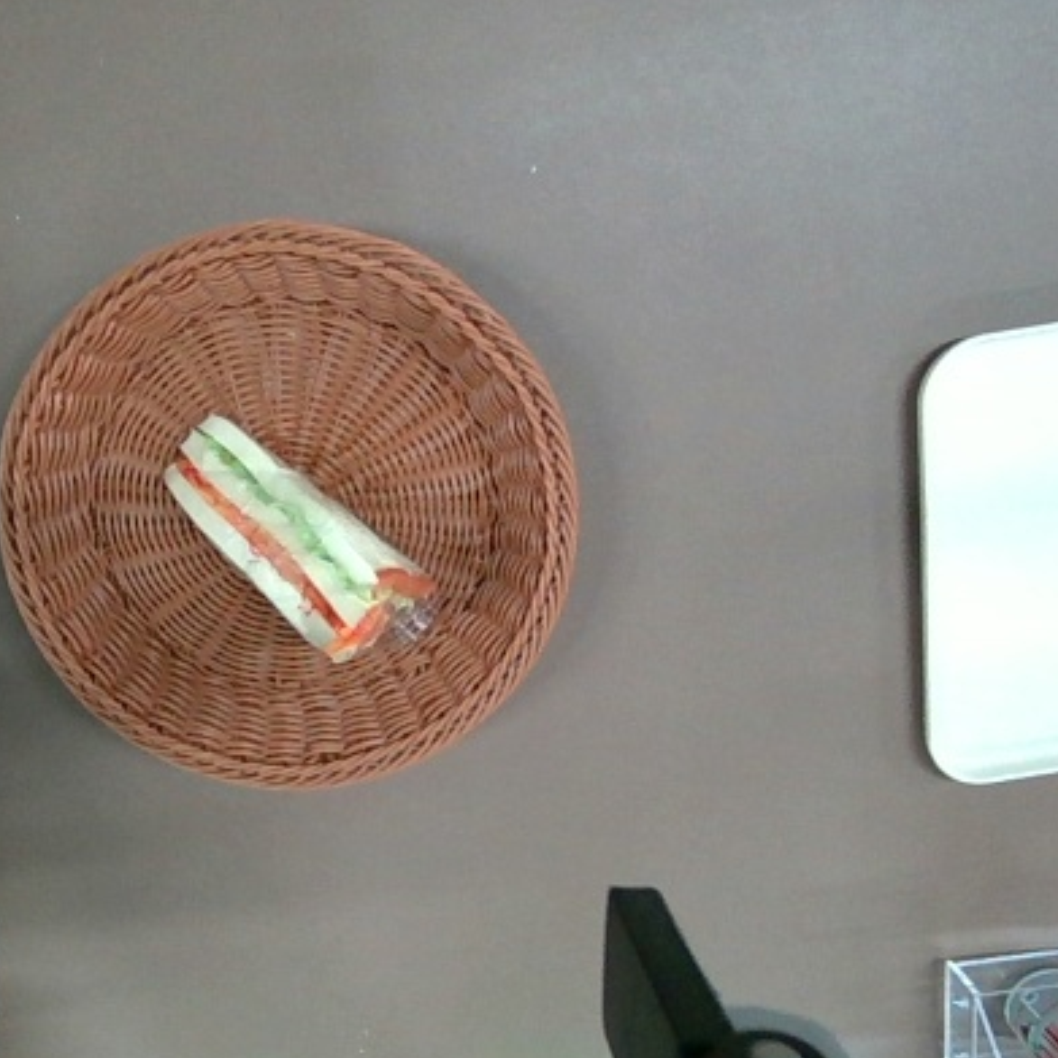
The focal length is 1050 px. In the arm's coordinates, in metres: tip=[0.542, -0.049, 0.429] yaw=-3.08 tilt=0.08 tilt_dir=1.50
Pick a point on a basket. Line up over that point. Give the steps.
Basket: at (366, 366)
Going straight down, the gripper lands at: (364, 476)
Gap right in the image ~ 0.003 m
Gap up in the image ~ 0.058 m
Image right, in the arm's axes = (cos(yaw), sin(yaw)) = (cos(-3.08), sin(-3.08)) = (-0.998, -0.062)
Image up, in the arm's axes = (-sin(yaw), cos(yaw)) = (0.062, -0.998)
Move = gap right * image right + gap up * image up = 0.003 * (-0.998, -0.062) + 0.058 * (0.062, -0.998) = (0.001, -0.058) m
Goal = tip + move = (0.542, -0.049) + (0.001, -0.058) = (0.543, -0.107) m
Length of the move = sqrt(0.001**2 + (-0.058)**2) = 0.058 m
Lined up already (within 0.02 m)? 0.058 >= 0.02, so no
